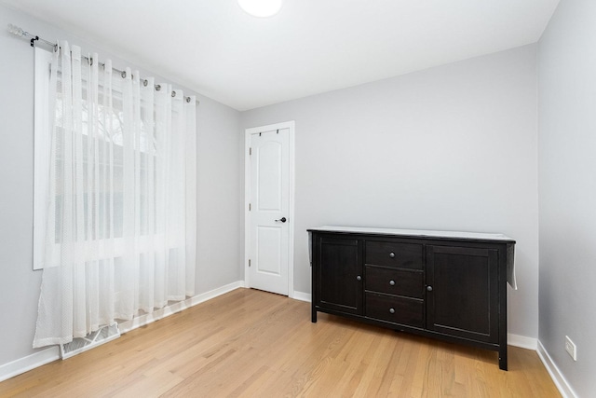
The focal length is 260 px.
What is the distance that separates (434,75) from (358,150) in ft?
3.35

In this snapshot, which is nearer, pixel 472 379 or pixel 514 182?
pixel 472 379

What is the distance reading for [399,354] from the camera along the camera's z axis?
211 centimetres

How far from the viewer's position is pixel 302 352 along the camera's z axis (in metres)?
2.14

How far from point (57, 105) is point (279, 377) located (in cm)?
258

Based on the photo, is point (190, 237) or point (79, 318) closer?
point (79, 318)

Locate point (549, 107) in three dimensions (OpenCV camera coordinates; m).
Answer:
(1.86, -0.67, 1.94)

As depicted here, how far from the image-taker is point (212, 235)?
3.43m

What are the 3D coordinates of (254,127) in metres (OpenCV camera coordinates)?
(-0.62, -1.02, 3.75)

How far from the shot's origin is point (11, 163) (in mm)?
1823

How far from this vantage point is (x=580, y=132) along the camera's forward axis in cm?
150

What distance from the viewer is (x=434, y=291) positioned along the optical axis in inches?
85.3

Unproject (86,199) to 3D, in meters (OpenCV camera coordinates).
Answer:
(-1.70, 0.01, 2.11)

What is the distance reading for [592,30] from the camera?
1374 mm

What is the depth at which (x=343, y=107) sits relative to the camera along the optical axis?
3.10 metres

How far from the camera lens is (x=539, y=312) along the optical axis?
216 cm

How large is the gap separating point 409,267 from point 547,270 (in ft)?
3.21

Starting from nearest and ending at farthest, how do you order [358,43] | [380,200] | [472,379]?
[472,379] < [358,43] < [380,200]

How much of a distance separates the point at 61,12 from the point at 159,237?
1920 millimetres

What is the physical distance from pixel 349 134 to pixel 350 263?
1469 mm

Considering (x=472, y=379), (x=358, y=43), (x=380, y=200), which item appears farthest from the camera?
(x=380, y=200)

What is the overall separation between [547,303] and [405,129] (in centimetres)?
186

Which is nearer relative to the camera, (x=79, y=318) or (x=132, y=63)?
(x=79, y=318)
